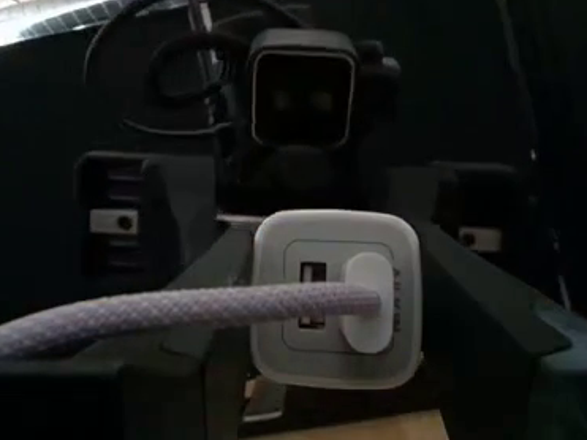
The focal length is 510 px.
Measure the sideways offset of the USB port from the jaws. 0.4cm left
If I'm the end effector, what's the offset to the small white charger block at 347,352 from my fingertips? 0.2cm right, then 0.5cm down, then 2.6cm back
